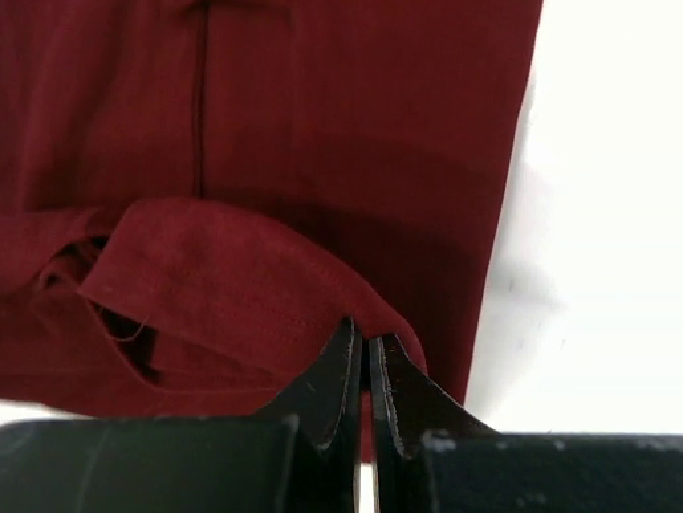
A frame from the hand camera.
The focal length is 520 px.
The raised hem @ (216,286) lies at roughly 18 cm from the camera.
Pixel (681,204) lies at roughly 18 cm from the camera.
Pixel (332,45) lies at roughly 20 cm from the camera.
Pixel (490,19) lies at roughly 18 cm from the camera.
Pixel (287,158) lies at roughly 21 cm from the camera.
